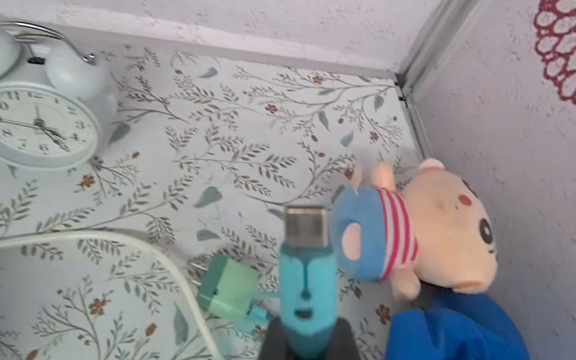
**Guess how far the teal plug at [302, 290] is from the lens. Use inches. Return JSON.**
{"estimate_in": 3}

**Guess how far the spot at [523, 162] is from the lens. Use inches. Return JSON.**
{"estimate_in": 19}

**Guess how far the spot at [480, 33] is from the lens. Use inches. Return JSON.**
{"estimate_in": 21}

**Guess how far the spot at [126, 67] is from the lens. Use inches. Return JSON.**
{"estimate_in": 20}

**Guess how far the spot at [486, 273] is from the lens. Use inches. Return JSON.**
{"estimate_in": 16}

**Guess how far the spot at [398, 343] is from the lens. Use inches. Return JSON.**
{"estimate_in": 15}

